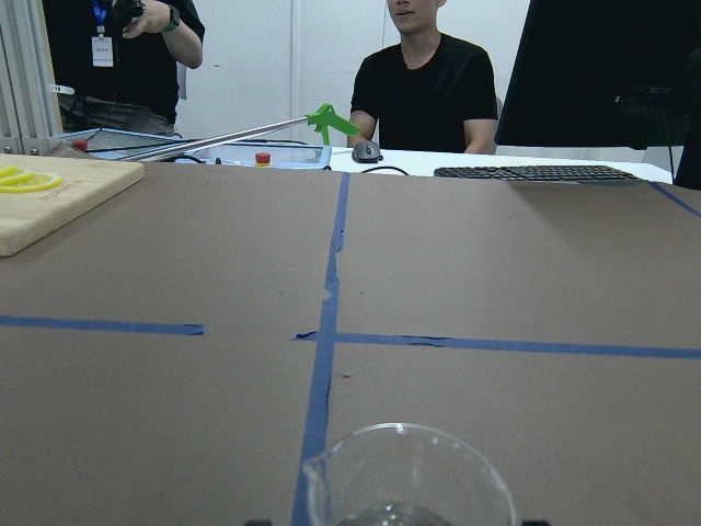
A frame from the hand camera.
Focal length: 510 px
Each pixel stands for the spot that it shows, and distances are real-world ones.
The distance separating the spot at pixel column 390, row 61 and the spot at pixel column 678, row 396 is roughly 1.54 m.
The distance from the camera to the spot at pixel column 156, row 133 is 1.59 m.
The camera sees the spot at pixel column 390, row 61 at a depth of 1.63 m.
In the real scene, the spot at pixel column 156, row 133 and the spot at pixel column 102, row 426 are separated by 1.53 m, point to point.
Depth-wise, of the spot at pixel column 123, row 290 and the spot at pixel column 102, row 426, the nearer is the spot at pixel column 102, row 426.
The distance from the spot at pixel column 163, row 123 to the spot at pixel column 471, row 137 is 0.97 m.
